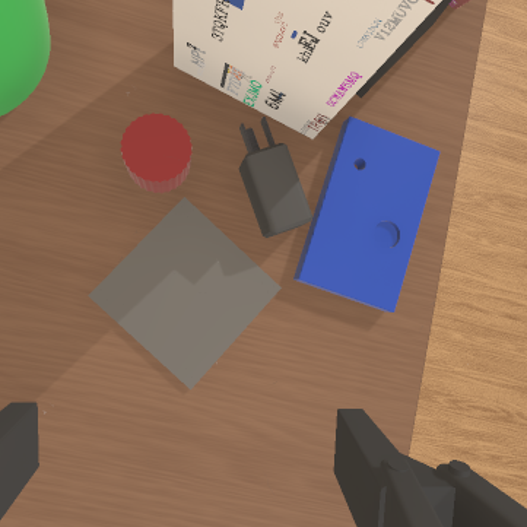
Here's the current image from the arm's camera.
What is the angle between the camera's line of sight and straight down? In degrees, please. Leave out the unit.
12
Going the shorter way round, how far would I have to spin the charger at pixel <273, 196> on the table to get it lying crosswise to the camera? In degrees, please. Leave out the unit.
70
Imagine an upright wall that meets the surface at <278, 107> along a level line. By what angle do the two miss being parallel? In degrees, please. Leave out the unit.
0
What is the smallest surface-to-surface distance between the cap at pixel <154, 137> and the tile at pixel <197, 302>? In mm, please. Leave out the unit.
7
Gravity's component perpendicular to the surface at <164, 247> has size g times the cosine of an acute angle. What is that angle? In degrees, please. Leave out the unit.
0
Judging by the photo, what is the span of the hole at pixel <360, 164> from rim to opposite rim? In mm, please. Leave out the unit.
7
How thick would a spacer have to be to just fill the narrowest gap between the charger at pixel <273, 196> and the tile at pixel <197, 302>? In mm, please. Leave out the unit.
14
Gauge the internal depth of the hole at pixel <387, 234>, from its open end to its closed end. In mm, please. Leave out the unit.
3
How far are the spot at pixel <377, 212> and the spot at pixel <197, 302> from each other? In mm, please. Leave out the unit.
116
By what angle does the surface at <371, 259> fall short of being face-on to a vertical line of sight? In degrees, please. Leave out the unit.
0
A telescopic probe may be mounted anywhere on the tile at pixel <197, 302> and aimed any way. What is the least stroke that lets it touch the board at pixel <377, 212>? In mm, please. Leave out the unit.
9
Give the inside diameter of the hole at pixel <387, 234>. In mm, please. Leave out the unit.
16
